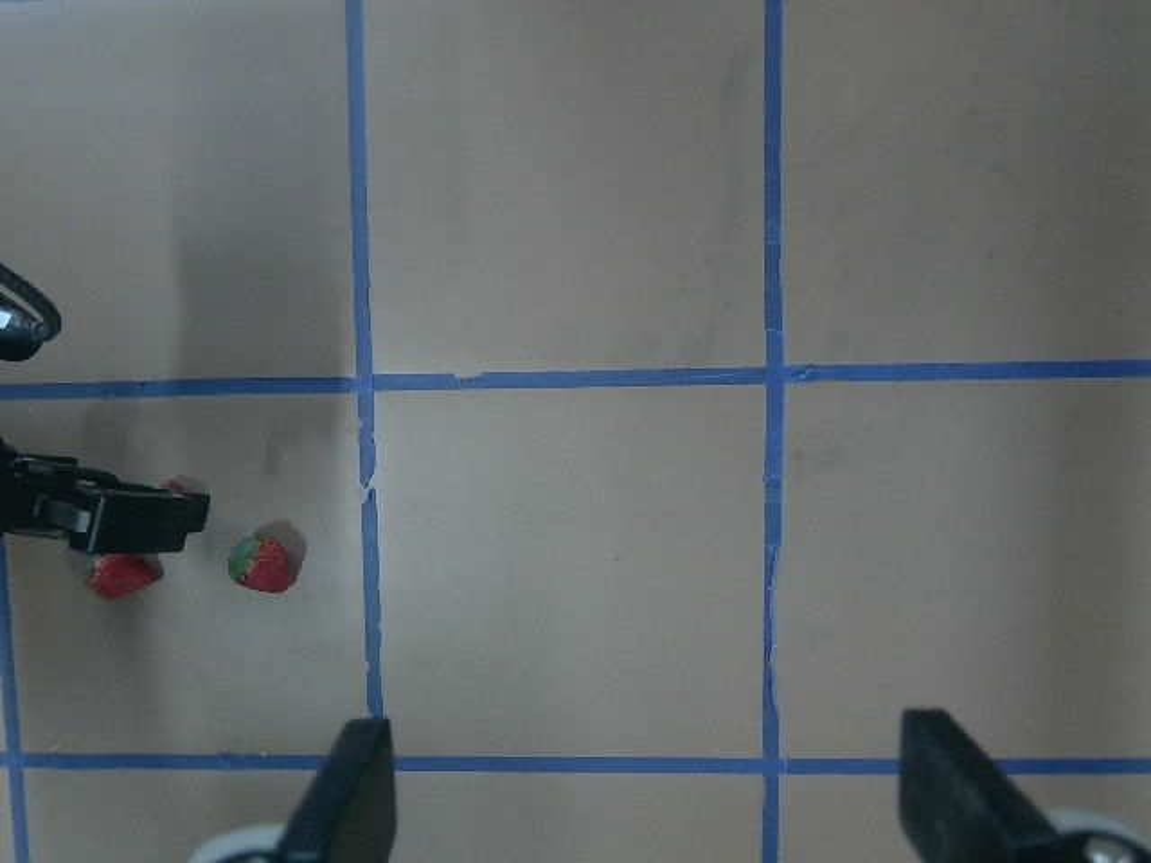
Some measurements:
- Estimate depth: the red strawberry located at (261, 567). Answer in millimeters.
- roughly 482 millimeters
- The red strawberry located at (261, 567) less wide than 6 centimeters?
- yes
